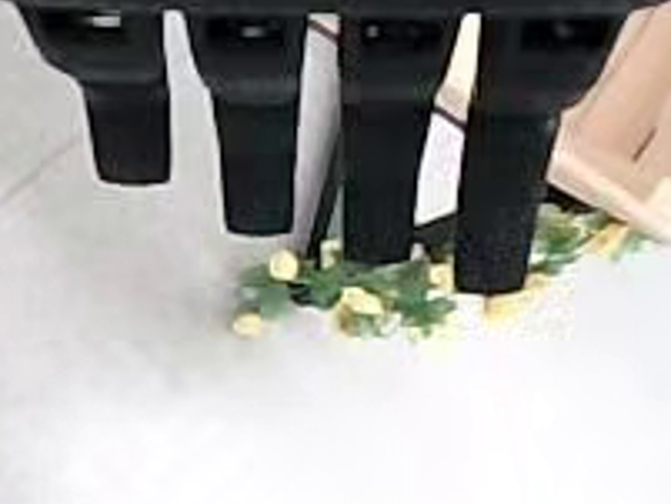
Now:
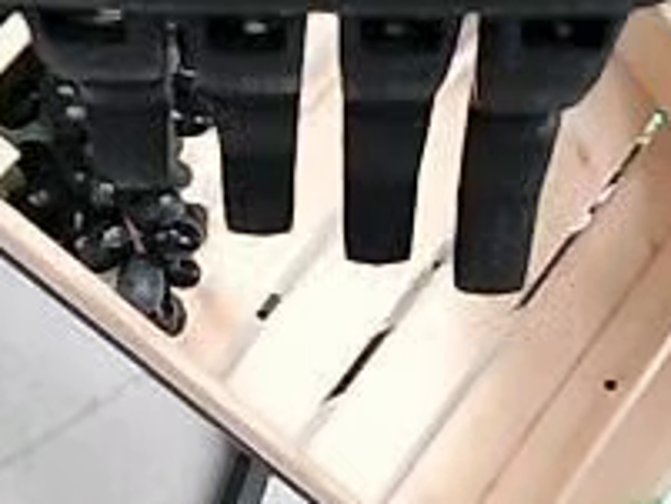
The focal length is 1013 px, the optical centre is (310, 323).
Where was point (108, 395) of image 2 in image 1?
hidden
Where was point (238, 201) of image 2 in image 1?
on the gripper
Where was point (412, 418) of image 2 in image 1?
hidden
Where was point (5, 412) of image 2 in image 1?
hidden
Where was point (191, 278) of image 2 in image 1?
out of view
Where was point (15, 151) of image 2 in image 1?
out of view
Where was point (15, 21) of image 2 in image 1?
out of view
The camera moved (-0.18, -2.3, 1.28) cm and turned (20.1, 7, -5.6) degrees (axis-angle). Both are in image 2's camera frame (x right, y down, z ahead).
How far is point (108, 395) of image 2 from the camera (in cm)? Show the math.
In image 1: hidden, so can't triangulate
Estimated depth ≈ 85.1 cm
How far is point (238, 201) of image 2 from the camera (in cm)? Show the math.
In image 1: it moves with the camera, so can't triangulate
Estimated depth ≈ 17.7 cm
